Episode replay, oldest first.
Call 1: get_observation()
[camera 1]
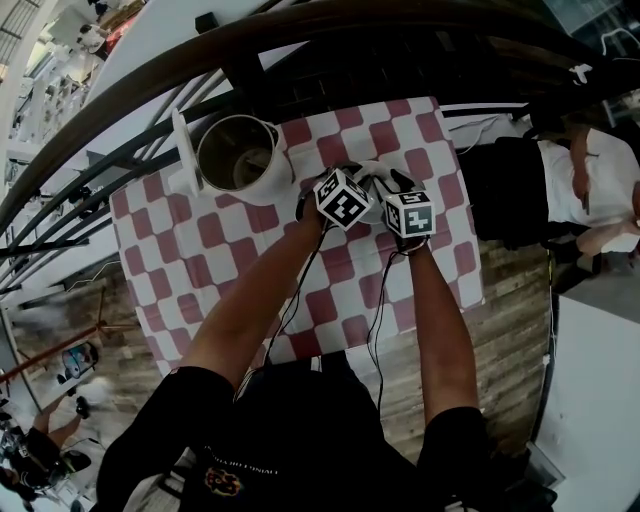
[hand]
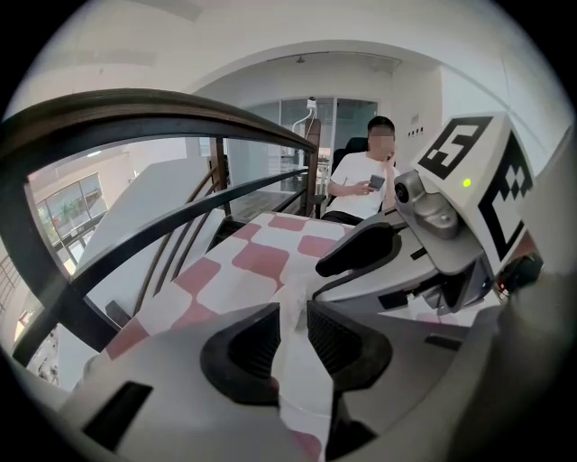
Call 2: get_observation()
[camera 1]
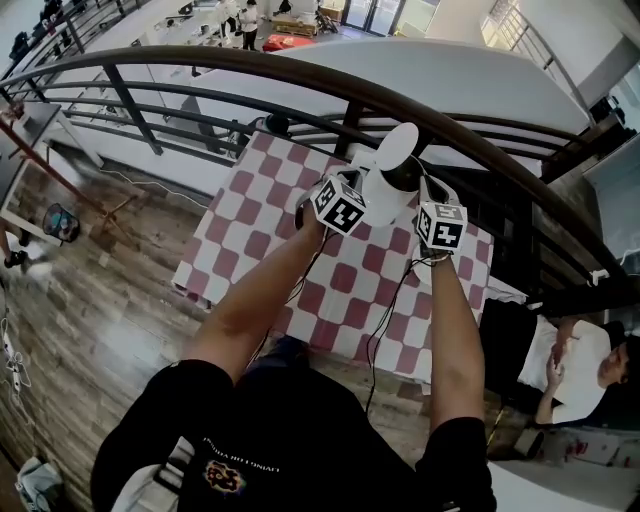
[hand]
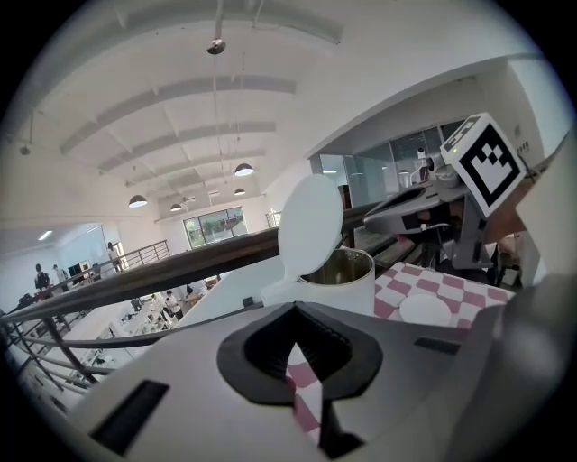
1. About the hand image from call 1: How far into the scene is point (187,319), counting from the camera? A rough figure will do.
0.1 m from the camera.
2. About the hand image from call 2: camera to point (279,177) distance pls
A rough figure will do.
4.6 m or so.
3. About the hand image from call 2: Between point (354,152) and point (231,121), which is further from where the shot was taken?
Point (354,152) is further.
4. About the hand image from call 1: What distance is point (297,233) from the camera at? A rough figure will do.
0.3 m or so.
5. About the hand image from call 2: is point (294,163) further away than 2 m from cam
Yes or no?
Yes
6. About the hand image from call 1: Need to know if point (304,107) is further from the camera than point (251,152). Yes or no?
No
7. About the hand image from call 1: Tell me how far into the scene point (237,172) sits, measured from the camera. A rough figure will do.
The camera is 3.7 m from point (237,172).
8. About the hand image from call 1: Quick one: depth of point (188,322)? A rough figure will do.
I'd estimate 0.1 m.
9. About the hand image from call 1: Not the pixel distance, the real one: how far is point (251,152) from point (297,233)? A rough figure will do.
It comes to 4.0 m.
